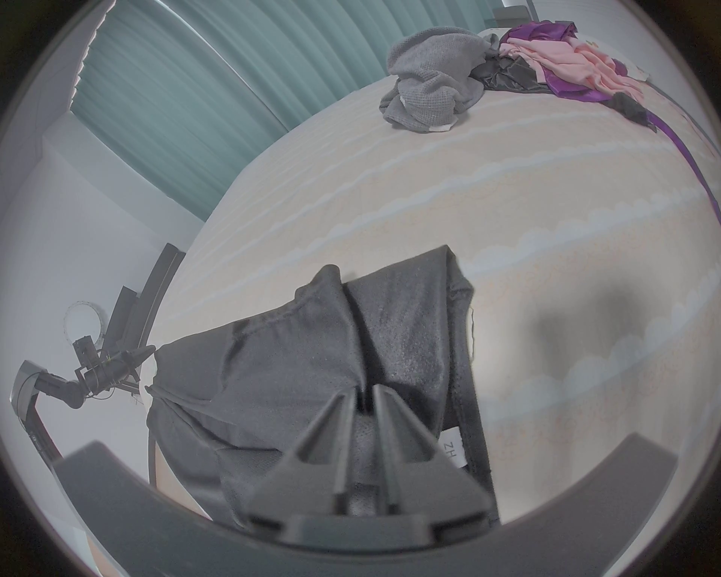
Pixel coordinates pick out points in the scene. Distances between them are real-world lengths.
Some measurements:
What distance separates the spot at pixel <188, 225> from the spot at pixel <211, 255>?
2348 mm

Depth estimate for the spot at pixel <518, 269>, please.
90 mm

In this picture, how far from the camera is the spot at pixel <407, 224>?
144 mm

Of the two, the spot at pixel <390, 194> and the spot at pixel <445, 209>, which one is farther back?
the spot at pixel <390, 194>

